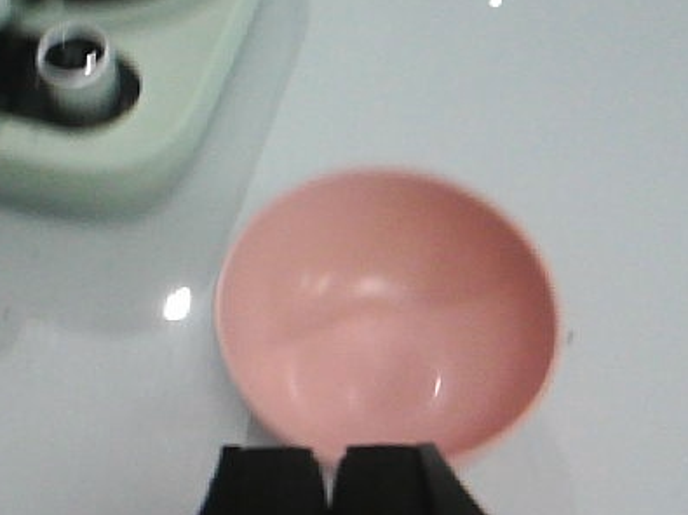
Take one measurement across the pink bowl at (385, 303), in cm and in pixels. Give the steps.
Physical size ~ 13.3 cm
Opposite edges: (216, 322), (554, 307)
Size in the image = sqrt((554 - 216)**2 + (322 - 307)**2) = 338 px
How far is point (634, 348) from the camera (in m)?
0.398
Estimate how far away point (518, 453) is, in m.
0.367
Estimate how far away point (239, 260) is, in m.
0.355
